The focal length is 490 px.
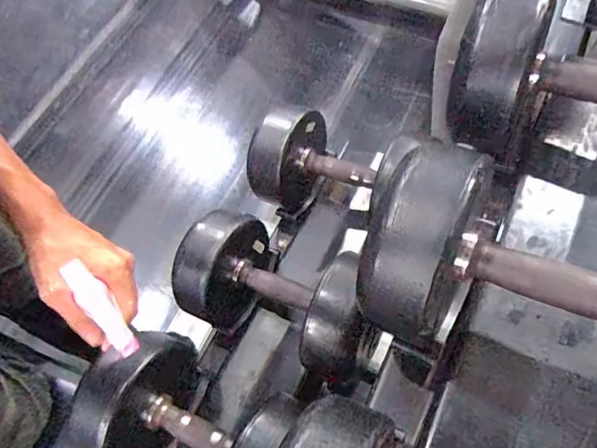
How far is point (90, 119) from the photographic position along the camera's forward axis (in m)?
1.844

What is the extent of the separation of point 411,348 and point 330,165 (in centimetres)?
40.8

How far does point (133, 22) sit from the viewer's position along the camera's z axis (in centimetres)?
197.8

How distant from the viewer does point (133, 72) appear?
191.9cm

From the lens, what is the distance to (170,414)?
0.609 m

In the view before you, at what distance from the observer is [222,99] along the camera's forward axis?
183.1 centimetres

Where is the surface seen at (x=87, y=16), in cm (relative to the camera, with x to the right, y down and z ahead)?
(-85.9, -84.2, 200.3)

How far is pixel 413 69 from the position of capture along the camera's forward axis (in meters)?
1.696

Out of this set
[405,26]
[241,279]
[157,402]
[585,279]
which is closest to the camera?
[585,279]

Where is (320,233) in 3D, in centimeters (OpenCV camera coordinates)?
(3.6, 1.6, 82.7)

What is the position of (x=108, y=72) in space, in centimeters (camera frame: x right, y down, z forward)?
(-74.2, -58.9, 192.4)

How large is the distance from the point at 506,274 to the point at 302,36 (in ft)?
5.411

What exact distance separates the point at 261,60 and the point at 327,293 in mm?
1408

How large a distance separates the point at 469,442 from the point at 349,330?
0.204 metres

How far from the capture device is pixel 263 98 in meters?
1.796

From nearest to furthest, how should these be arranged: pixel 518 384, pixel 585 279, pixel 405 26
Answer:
pixel 585 279 < pixel 518 384 < pixel 405 26

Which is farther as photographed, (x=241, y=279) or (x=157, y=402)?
(x=241, y=279)

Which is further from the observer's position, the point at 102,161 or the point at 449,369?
the point at 102,161

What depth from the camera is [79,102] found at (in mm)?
1857

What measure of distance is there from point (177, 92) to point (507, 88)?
1.585 m

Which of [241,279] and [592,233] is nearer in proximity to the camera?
[592,233]

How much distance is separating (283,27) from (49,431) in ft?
5.147

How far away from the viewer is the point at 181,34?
1.912 meters
